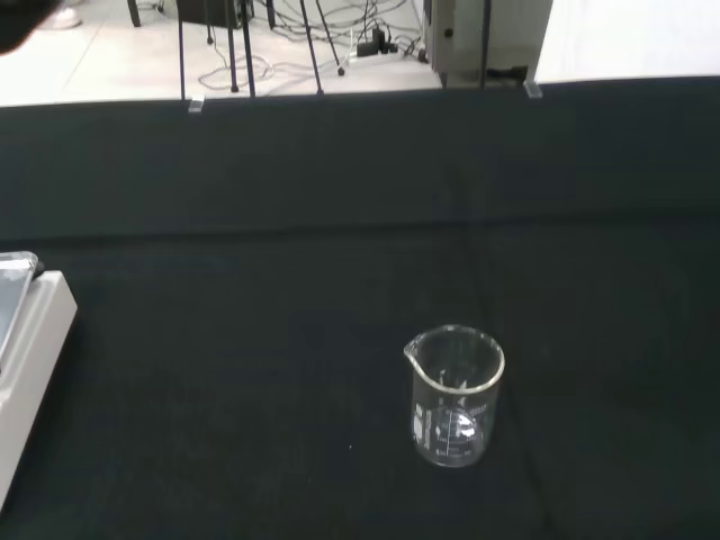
measured depth of the point at (516, 56): 2.376 m
closer to viewer the cloth at (282, 282) vs the scale at (25, 372): the scale
deeper object, the point at (123, 72) vs the point at (435, 99): the point at (123, 72)
the point at (500, 321)/the point at (552, 86) farther from lens: the point at (552, 86)
the point at (43, 407) camera distance: 0.594 m
camera-to-point at (12, 277) distance: 0.612 m
